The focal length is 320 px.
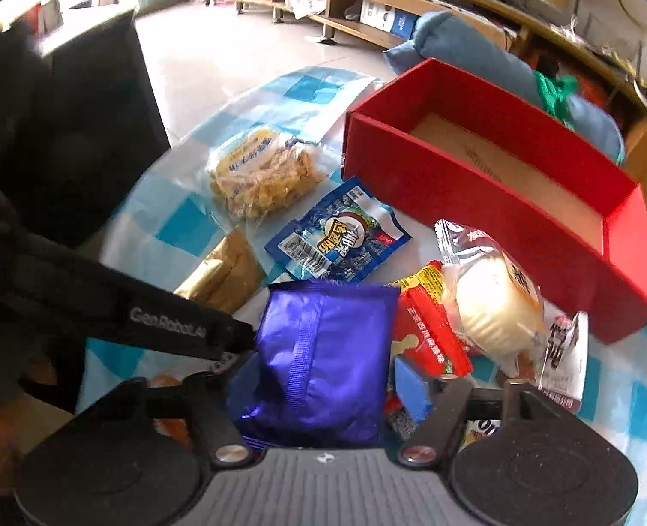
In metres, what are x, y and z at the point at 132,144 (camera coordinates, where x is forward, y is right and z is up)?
(0.365, -0.265, 0.169)

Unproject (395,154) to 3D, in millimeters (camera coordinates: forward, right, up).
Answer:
(210, 50, 76)

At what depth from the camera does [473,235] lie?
0.181 metres

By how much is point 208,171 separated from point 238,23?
157.3 cm

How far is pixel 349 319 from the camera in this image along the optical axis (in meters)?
0.138

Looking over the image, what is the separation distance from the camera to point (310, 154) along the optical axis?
239mm

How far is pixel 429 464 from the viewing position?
5.1 cm

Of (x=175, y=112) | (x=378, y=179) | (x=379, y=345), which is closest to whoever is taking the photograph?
(x=379, y=345)

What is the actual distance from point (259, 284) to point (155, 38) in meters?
1.918

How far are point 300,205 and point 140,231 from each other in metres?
0.138

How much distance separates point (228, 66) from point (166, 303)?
1.169m

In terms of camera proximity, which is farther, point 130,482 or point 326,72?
point 326,72

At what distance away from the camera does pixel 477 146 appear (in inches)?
12.01

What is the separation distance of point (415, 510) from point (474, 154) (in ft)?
1.098

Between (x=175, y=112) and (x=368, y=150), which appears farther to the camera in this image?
(x=175, y=112)

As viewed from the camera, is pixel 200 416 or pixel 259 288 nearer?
pixel 200 416

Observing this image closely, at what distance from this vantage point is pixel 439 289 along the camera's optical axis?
0.187m

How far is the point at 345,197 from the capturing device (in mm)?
241

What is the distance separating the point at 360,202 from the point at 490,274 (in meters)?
0.115

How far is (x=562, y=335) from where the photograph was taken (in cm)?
17.8

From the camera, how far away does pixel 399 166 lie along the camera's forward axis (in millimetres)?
216

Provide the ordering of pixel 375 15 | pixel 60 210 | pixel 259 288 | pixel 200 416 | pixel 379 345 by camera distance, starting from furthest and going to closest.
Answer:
1. pixel 375 15
2. pixel 60 210
3. pixel 259 288
4. pixel 379 345
5. pixel 200 416

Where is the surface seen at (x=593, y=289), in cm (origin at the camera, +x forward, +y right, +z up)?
(17.0, 19.6, -1.5)
